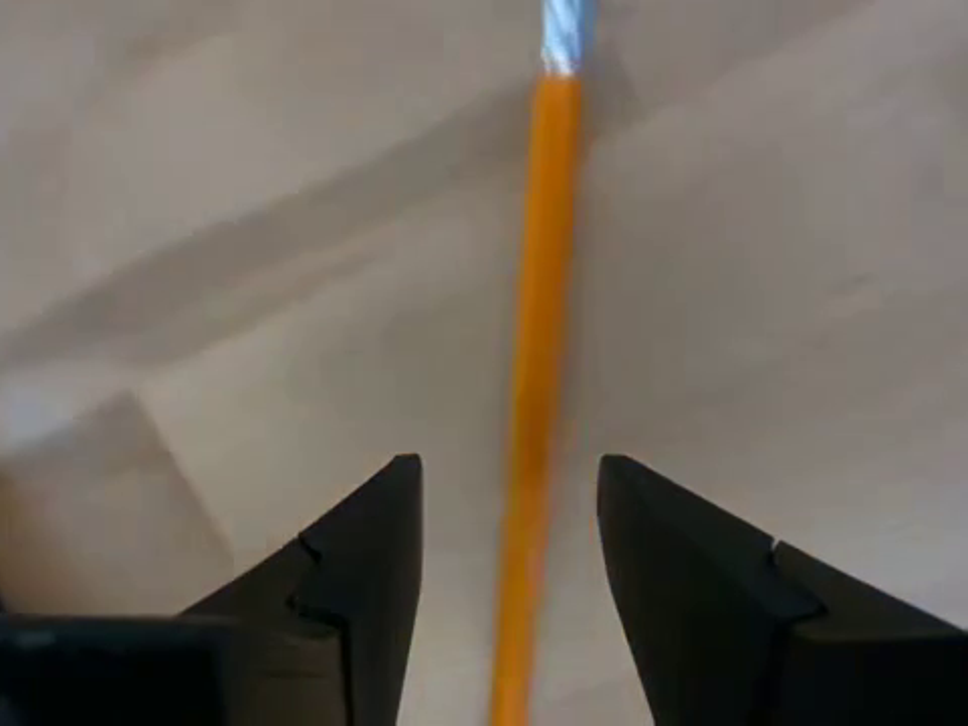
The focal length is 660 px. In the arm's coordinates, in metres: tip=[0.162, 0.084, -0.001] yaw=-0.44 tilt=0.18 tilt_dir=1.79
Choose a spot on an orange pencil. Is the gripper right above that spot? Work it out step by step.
Orange pencil: at (533, 384)
Spot straight below the gripper: (495, 461)
Error right in the image ≈ 0.006 m
Error up in the image ≈ 0.015 m
Image right, in the arm's axes = (cos(yaw), sin(yaw)) = (cos(-0.44), sin(-0.44)) = (0.905, -0.426)
Image up, in the arm's axes = (-sin(yaw), cos(yaw)) = (0.426, 0.905)
Move = error right * image right + error up * image up = 0.006 * (0.905, -0.426) + 0.015 * (0.426, 0.905) = (0.012, 0.011) m
Target = tip + move = (0.162, 0.084) + (0.012, 0.011) = (0.174, 0.095) m
Distance to move = sqrt(0.012^2 + 0.011^2) = 0.016 m
Lined up (within 0.02 m)? 0.016 < 0.02, so yes
